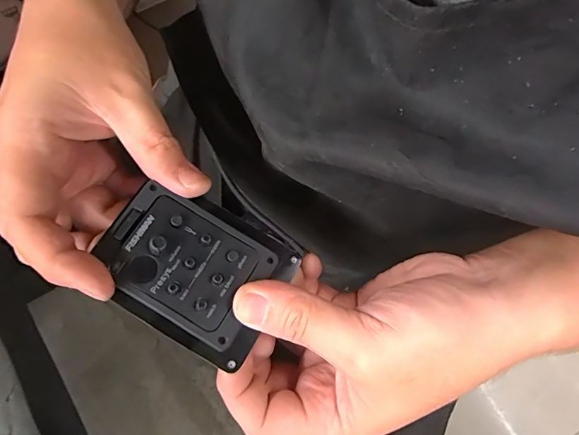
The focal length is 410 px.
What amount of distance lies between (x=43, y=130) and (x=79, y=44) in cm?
4.8

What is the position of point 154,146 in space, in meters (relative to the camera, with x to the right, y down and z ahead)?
(-0.068, -0.036, 0.206)

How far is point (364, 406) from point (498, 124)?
14.5 cm

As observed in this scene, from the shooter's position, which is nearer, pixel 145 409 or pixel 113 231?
pixel 113 231

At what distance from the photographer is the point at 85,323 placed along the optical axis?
0.974 m

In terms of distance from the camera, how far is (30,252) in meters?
0.176

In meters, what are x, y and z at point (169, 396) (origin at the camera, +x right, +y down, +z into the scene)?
(-0.285, 0.426, 0.967)

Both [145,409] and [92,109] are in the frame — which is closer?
[92,109]

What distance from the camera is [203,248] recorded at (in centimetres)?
20.5

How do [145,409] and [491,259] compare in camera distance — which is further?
[145,409]

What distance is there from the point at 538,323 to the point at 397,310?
0.068 m

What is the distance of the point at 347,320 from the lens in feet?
0.601

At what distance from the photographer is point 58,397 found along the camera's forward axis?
1.053 feet

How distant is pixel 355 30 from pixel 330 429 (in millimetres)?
198

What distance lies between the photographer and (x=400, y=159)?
0.198 meters

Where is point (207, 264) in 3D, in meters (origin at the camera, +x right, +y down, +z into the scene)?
(-0.041, 0.024, 0.204)

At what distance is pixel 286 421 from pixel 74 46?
0.682ft

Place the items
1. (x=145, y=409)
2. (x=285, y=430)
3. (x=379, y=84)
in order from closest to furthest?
(x=285, y=430) < (x=379, y=84) < (x=145, y=409)

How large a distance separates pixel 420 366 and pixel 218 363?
93 millimetres

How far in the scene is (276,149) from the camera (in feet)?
0.711

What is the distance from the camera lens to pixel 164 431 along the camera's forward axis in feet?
3.088

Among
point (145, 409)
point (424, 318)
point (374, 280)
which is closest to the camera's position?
point (424, 318)

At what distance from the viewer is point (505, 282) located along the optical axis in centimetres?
19.9
